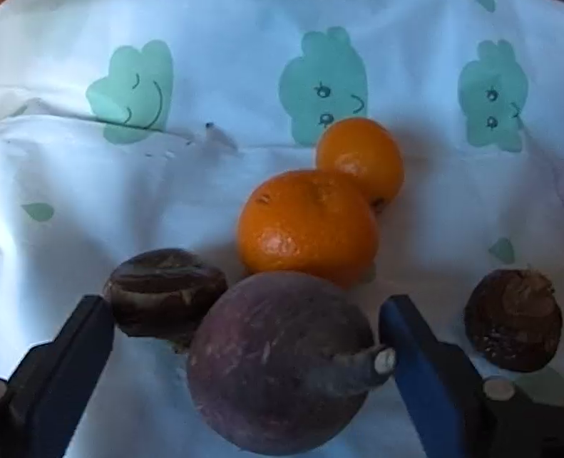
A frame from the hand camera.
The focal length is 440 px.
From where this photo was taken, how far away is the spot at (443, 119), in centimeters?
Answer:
Maybe 20.8 centimeters.
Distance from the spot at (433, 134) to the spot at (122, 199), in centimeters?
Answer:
Around 15.1 centimeters.
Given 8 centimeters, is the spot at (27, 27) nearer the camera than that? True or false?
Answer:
false
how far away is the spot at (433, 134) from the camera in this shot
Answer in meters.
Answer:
Close to 0.208 meters.
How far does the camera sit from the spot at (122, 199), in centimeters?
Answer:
Depth: 17.0 centimeters.
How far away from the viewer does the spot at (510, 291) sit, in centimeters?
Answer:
I'd say 13.5 centimeters.
